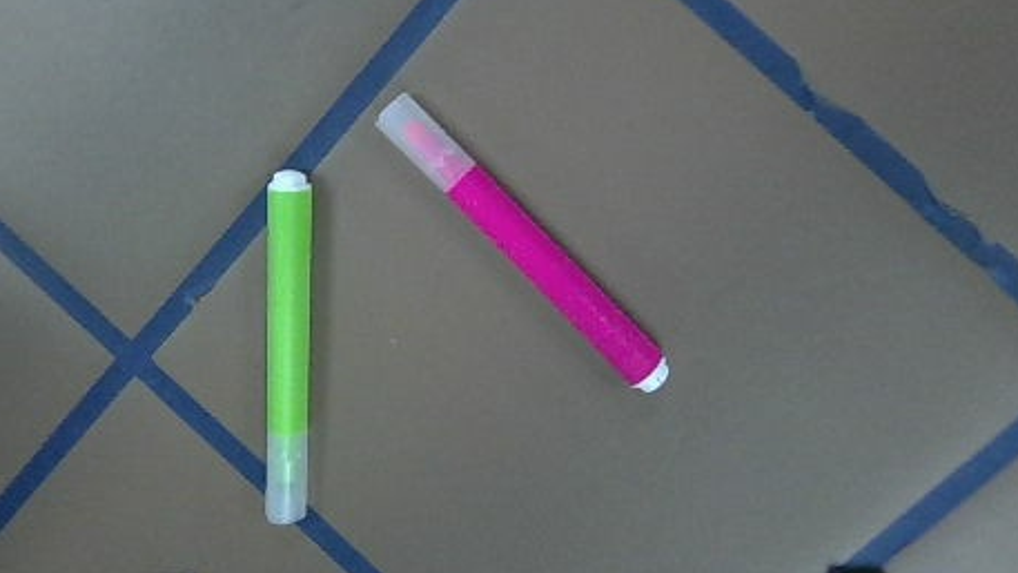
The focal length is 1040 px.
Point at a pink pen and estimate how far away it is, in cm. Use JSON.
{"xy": [413, 132], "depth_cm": 35.6}
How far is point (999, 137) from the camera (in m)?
0.327
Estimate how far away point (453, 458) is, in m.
0.385
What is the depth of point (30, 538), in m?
0.430
